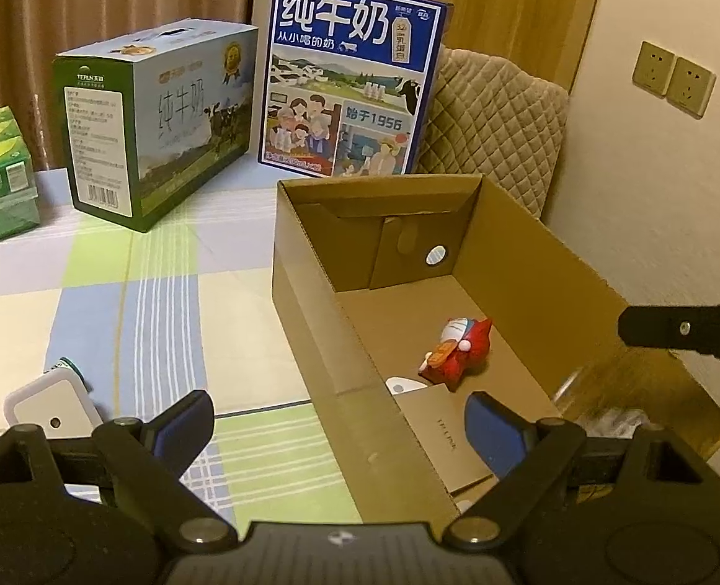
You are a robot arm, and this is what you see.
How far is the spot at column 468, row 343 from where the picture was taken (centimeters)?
37.3 cm

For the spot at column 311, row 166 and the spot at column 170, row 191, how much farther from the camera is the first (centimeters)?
12.7 cm

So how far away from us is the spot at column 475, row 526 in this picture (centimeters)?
6.1 cm

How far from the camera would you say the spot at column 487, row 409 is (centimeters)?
12.5 cm

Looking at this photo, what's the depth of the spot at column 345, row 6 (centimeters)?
49.0 cm

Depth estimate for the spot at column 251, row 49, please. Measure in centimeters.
57.1 cm

